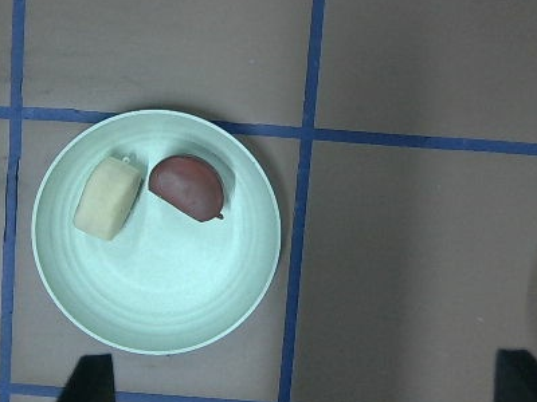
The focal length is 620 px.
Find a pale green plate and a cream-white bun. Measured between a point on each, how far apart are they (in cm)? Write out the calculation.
Pale green plate: pixel (156, 318), depth ≈ 52.5 cm
Cream-white bun: pixel (108, 197), depth ≈ 48.0 cm
Difference across the image ≈ 11.1 cm
Depth difference = 52.5 - 48.0 = 4.5 cm
Total distance = √(difference across the image² + depth difference²) = √(11.1² + 4.5²) = 12.0 cm
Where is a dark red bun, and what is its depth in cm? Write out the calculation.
Location: (188, 189)
Opposite edges: (158, 163), (222, 206)
Apparent span = √((222 - 158)² + (206 - 163)²) = 77 px
Actual span ≈ 5.9 cm
Depth = focal length × actual span / apparent span = 620 × 5.9 / 77 = 47.5 cm
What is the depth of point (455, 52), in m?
0.510
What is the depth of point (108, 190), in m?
0.481
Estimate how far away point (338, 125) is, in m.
0.516
